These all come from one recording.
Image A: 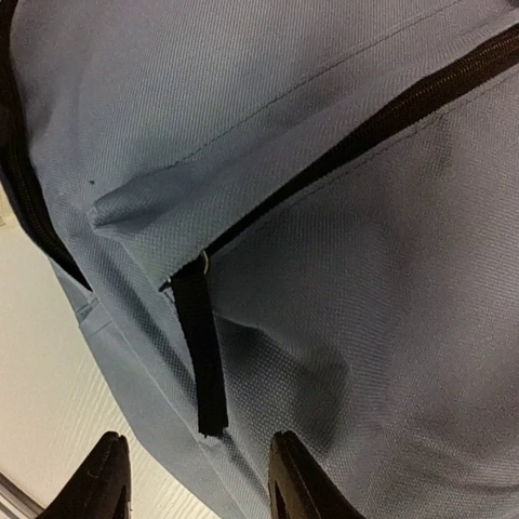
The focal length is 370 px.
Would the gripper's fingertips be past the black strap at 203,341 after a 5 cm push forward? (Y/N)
Y
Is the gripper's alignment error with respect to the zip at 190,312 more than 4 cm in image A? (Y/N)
N
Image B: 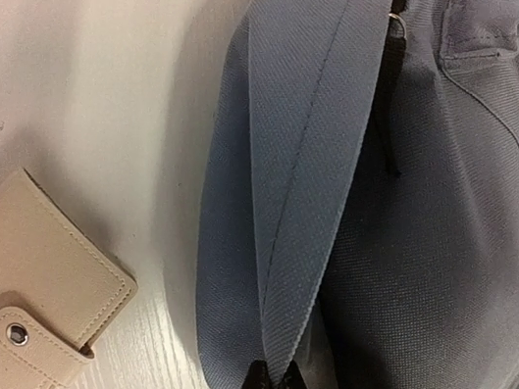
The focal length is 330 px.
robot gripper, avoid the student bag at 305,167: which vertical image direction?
down
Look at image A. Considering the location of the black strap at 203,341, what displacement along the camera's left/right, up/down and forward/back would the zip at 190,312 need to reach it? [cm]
right by 0.4 cm; down by 1.0 cm; forward by 0.0 cm
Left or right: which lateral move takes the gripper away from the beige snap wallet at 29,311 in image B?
right
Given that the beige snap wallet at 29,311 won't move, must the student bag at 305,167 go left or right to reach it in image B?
left
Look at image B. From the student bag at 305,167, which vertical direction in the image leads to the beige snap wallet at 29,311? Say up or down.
down
